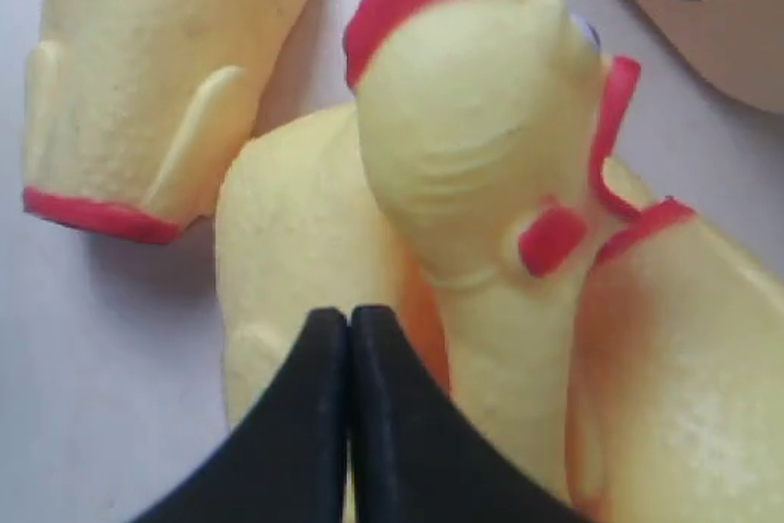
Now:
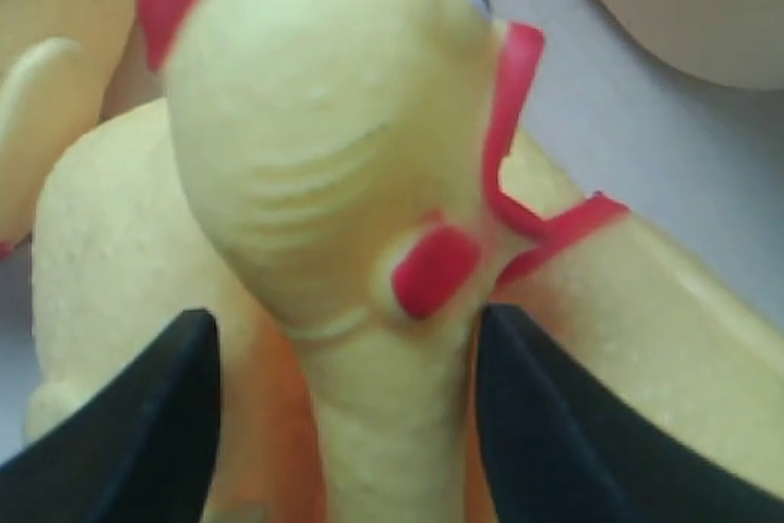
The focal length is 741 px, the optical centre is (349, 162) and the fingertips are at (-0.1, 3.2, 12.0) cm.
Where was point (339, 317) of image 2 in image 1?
[476, 272]
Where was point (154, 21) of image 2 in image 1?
[355, 51]
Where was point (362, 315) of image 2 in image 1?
[493, 272]
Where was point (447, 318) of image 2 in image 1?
[558, 279]
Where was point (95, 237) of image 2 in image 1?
[280, 213]
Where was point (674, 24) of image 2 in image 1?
[733, 61]
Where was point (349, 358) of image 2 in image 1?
[481, 306]
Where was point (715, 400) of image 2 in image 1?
[767, 363]
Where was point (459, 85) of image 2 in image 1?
[575, 100]
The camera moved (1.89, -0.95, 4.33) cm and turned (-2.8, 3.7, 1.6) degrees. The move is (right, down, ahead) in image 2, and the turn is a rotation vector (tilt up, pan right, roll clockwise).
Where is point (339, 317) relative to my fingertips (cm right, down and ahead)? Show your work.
In image 1: (476, 272)
Lens distortion: small
Corrected for the turn = (476, 272) rotated by (2.8, -3.7, -1.6) degrees = (429, 232)
Shift in x = 429 - 339 = 90 px
Pixels from centre = 429 - 349 = 80 px
Depth = (focal length * move right - pixels from centre * move ahead) / shift = (741 * 1.89 - 80 * 4.33) / 90 = (1400.49 - 346.4) / 90 = 1054.09 / 90 = 11.7 cm
Right of the camera = (x - centre x) * depth / focal length = (339 - 349) * 11.7 / 741 = -0.2 cm
Down from the camera = (y - centre y) * depth / focal length = (317 - 162) * 11.7 / 741 = 2.4 cm
Offset = (right, down, depth) - fingertips = (-0.2, 2.4, 11.7) - (-0.1, 3.2, 12.0) = (-0.1, -0.8, -0.3) cm
Between the fingers? yes
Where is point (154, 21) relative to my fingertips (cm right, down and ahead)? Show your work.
In image 1: (355, 51)
Lens distortion: small
Corrected for the turn = (355, 51) rotated by (2.8, -3.7, -1.6) degrees = (303, 14)
Shift in x = 303 - 154 = 149 px
Pixels from centre = 303 - 349 = -46 px
Depth = (focal length * move right - pixels from centre * move ahead) / shift = (741 * 1.89 - (-46) * 4.33) / 149 = (1400.49 - (-199.18)) / 149 = 1599.67 / 149 = 10.7 cm
Right of the camera = (x - centre x) * depth / focal length = (154 - 349) * 10.7 / 741 = -2.8 cm
Down from the camera = (y - centre y) * depth / focal length = (21 - 162) * 10.7 / 741 = -2.0 cm
Offset = (right, down, depth) - fingertips = (-2.8, -2.0, 10.7) - (-0.1, 3.2, 12.0) = (-2.7, -5.2, -1.3) cm
Between the fingers? no
